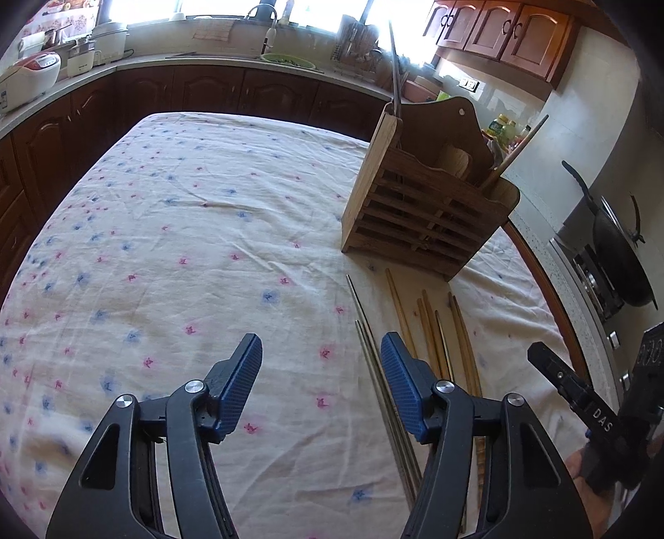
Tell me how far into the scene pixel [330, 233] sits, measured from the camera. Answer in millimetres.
273 mm, roughly.
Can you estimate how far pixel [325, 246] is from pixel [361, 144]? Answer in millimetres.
Around 324 mm.
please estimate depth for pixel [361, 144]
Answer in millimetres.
The camera is 469 mm from pixel [361, 144].
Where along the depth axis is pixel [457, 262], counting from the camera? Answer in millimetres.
It's 262 mm away.
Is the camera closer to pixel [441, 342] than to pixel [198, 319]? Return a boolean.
False
